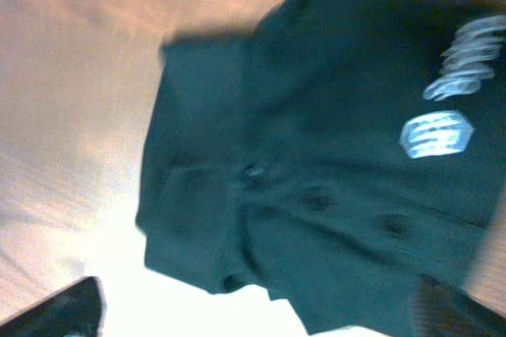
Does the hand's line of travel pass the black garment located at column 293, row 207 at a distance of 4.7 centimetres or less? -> Yep.
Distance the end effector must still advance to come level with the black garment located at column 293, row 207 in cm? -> 10.8 centimetres.
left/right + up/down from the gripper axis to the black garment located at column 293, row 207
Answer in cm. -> Right: 2.3 centimetres; down: 2.8 centimetres.
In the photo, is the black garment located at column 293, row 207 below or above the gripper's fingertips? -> Above.
